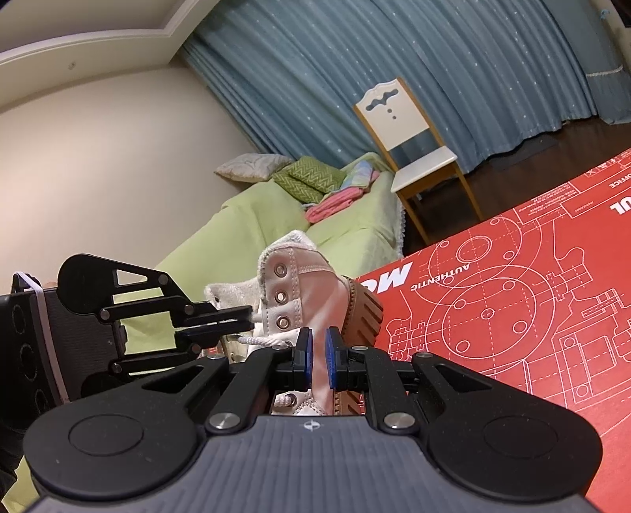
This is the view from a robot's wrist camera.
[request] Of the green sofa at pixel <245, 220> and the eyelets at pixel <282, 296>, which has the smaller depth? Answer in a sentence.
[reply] For the green sofa at pixel <245, 220> versus the eyelets at pixel <282, 296>, closer to the camera is the eyelets.
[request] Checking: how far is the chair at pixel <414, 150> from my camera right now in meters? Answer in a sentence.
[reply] Measured from the camera, the chair at pixel <414, 150> is 2.11 meters away.
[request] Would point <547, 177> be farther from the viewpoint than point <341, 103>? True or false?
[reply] False
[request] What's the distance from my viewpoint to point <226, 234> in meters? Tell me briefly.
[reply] The range from the camera to point <226, 234> is 1.49 meters.
